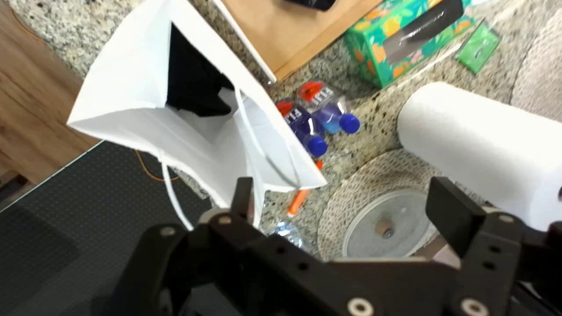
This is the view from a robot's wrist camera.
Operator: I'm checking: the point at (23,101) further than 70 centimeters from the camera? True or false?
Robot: true
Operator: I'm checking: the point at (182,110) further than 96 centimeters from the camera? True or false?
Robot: false
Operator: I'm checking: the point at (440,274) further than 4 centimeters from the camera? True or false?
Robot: true
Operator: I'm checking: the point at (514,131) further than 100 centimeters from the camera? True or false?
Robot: false
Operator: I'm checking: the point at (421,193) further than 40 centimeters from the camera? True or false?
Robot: true
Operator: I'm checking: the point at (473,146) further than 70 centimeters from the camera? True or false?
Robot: false
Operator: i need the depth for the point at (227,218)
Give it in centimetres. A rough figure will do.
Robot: 12 centimeters
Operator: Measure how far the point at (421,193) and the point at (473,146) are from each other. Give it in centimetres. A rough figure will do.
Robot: 26 centimeters
